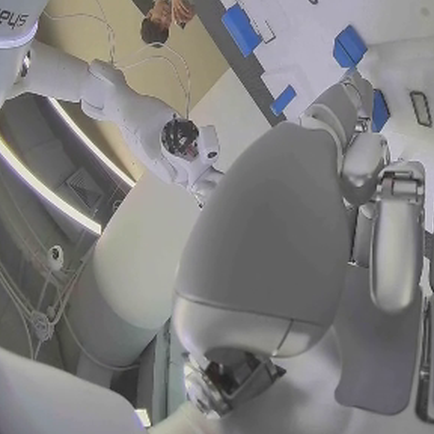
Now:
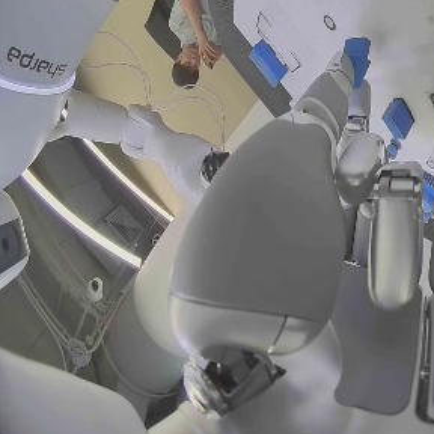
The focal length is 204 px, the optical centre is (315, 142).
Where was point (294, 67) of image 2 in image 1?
[268, 38]
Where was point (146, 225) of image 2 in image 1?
[107, 190]
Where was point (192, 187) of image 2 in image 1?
[151, 155]
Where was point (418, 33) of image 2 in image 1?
[407, 24]
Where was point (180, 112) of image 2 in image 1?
[146, 71]
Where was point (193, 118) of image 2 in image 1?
[160, 79]
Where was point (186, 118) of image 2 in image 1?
[152, 78]
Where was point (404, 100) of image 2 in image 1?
[382, 92]
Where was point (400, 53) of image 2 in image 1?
[384, 41]
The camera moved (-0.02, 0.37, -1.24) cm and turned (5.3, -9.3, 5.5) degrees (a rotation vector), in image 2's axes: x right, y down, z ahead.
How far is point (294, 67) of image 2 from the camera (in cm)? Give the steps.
Match in image 1: (268, 38)
Lens distortion: too large to triangulate
Estimated depth ≈ 23.0 cm
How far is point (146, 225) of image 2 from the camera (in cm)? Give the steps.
Match in image 1: (107, 190)
Lens distortion: too large to triangulate
Estimated depth ≈ 207.2 cm
